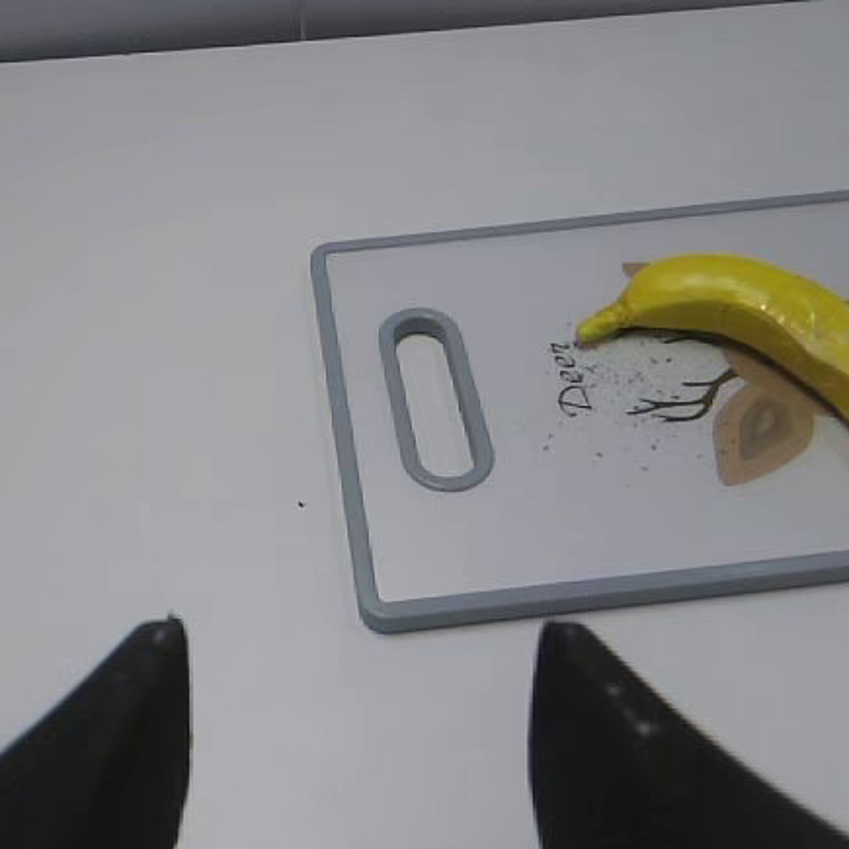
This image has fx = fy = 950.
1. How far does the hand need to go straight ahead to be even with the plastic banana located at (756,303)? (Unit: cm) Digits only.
32.7
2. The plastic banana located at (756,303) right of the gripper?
Yes
